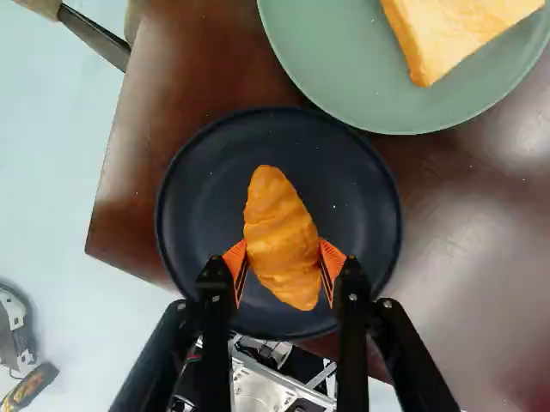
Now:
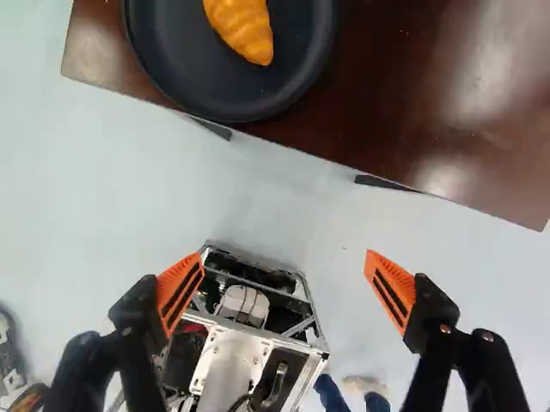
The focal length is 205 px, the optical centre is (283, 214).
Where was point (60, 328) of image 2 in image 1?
[75, 322]
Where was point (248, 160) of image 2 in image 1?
hidden
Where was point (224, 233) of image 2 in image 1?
hidden
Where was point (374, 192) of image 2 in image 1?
hidden
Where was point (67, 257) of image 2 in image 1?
[88, 264]
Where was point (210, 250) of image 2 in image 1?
hidden
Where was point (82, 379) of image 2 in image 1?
on the gripper
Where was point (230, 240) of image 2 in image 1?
hidden
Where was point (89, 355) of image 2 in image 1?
on the gripper
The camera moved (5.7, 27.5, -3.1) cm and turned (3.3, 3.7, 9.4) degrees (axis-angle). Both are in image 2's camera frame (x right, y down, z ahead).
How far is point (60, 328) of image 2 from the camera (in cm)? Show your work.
Match in image 1: (75, 322)
Lens distortion: too large to triangulate
Depth ≈ 108.6 cm
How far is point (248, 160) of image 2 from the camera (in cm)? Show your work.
Match in image 1: hidden, so can't triangulate
Depth ≈ 92.6 cm
